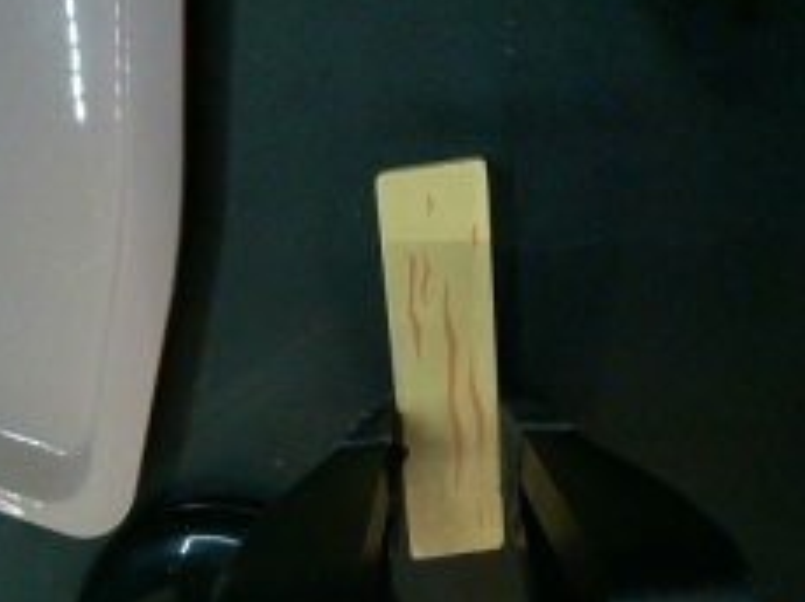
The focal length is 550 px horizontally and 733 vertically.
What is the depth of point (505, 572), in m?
0.146
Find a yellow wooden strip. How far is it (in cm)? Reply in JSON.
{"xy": [449, 351], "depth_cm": 12.4}
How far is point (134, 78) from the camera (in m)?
0.119
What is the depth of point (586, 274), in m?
0.124
